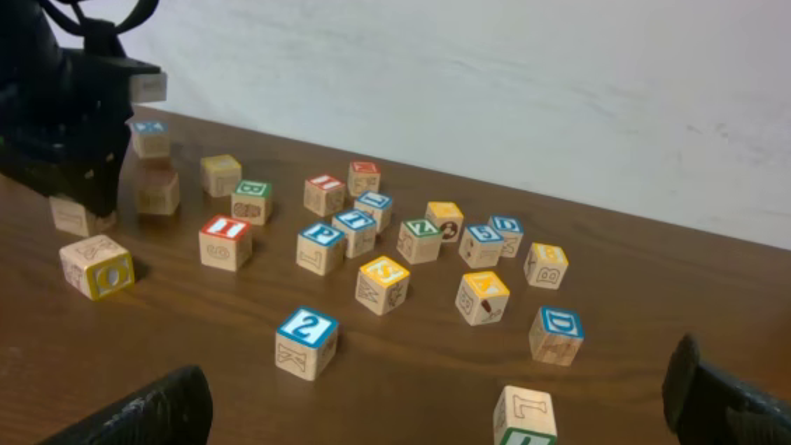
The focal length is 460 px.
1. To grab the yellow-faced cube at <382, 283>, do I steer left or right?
Left.
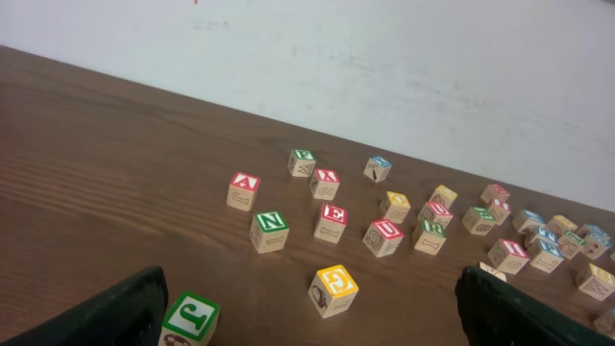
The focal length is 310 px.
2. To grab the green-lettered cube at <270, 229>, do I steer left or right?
Left.
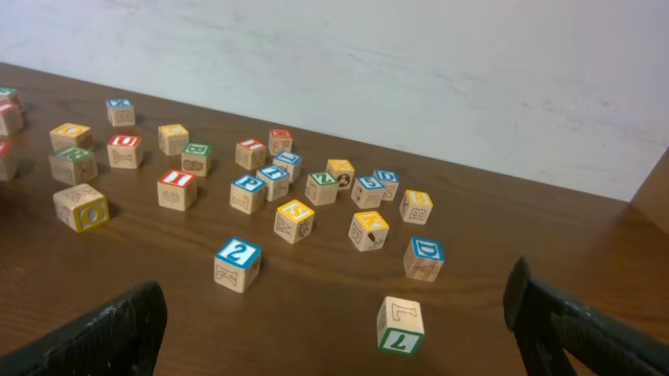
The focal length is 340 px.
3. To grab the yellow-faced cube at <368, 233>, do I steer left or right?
Right.
